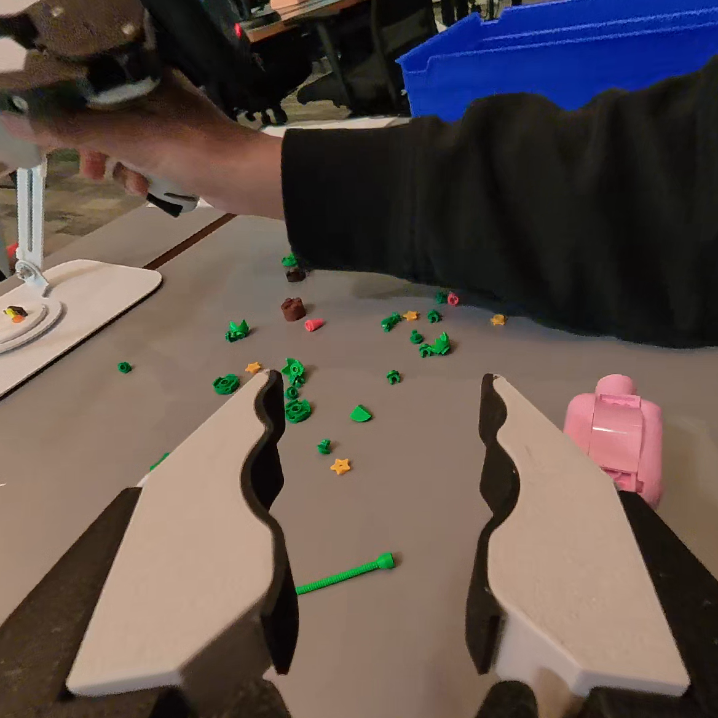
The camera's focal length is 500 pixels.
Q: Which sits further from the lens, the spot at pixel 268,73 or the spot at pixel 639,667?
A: the spot at pixel 268,73
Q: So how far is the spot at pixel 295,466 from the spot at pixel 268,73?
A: roughly 273.4 centimetres
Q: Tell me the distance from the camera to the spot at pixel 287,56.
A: roughly 260.8 centimetres
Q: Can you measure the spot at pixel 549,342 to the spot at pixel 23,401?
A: roughly 36.2 centimetres
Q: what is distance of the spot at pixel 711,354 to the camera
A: roughly 25.9 centimetres
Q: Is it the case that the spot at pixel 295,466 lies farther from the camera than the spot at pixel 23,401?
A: nope
